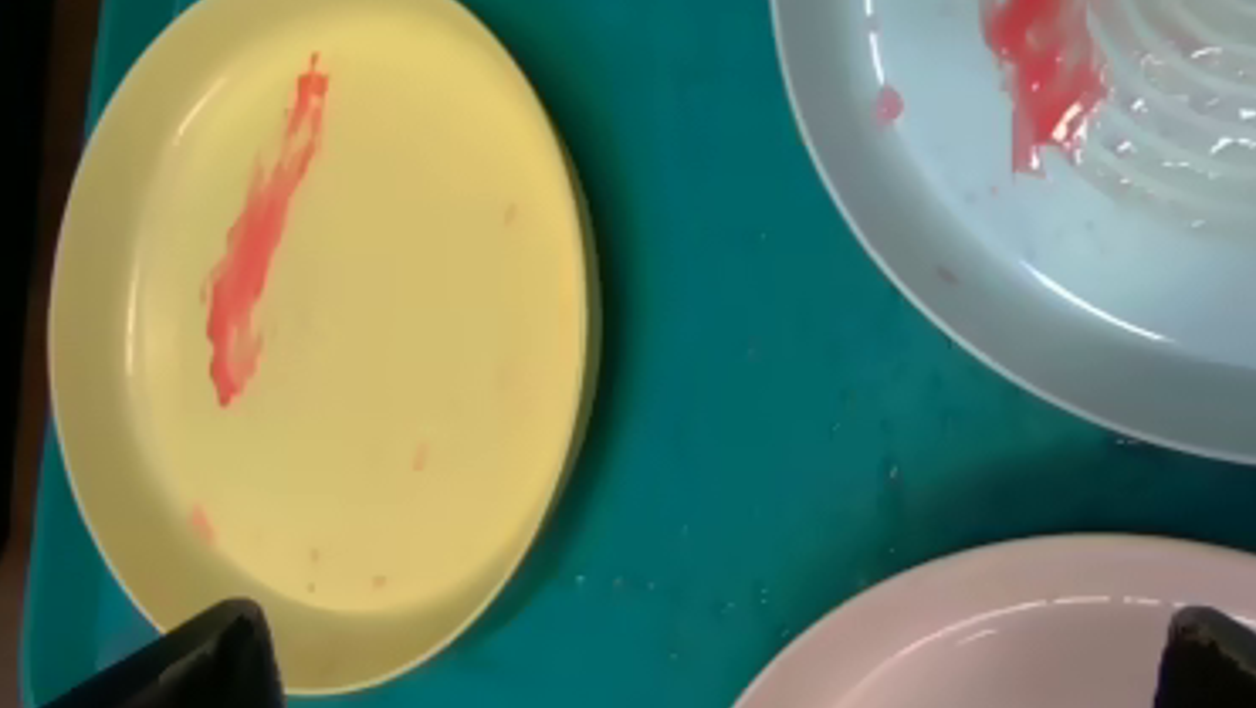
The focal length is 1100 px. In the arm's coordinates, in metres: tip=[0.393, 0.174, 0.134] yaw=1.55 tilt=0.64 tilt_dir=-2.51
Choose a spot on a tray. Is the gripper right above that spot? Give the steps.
Tray: pixel (814, 452)
Spot straight below the gripper: (995, 480)
Gap right in the image ≈ -0.038 m
Gap up in the image ≈ 0.004 m
Image right, in the arm's axes = (cos(yaw), sin(yaw)) = (cos(1.55), sin(1.55)) = (0.021, 1.000)
Image up, in the arm's axes = (-sin(yaw), cos(yaw)) = (-1.000, 0.021)
Move = gap right × image right + gap up × image up = -0.038 × (0.021, 1.000) + 0.004 × (-1.000, 0.021) = (-0.005, -0.038) m
New position = tip + move = (0.393, 0.174) + (-0.005, -0.038) = (0.388, 0.136) m
Length of the move = √((-0.005)² + (-0.038)²) = 0.038 m
Lined up (within 0.02 m)? 0.038 ≥ 0.02, so no
